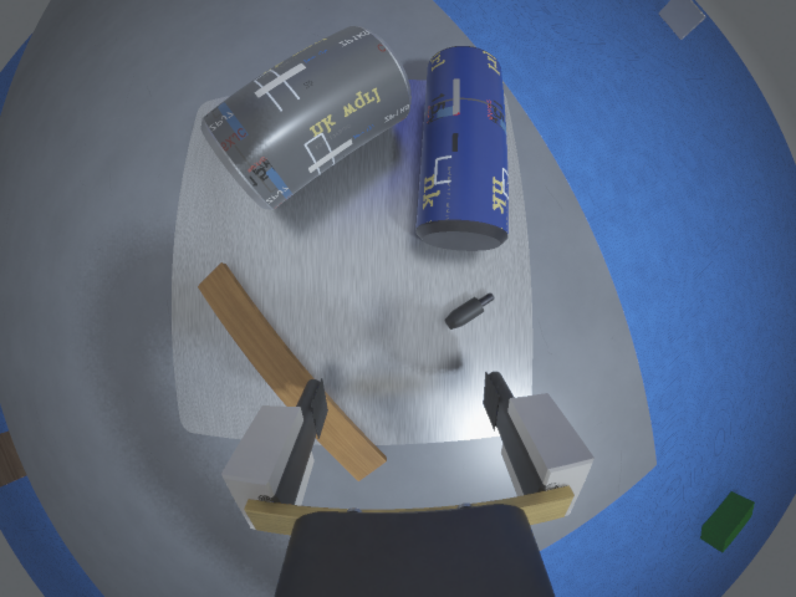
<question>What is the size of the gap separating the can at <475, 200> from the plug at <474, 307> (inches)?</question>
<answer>1.1 inches</answer>
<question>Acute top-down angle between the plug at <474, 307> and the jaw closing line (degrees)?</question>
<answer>29 degrees</answer>
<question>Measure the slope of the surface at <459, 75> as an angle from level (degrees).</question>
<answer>20 degrees</answer>
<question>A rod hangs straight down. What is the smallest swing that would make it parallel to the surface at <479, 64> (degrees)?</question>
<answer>82 degrees</answer>
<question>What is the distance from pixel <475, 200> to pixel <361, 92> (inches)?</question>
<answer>3.3 inches</answer>
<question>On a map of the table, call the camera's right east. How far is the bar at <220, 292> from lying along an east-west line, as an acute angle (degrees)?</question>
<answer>50 degrees</answer>
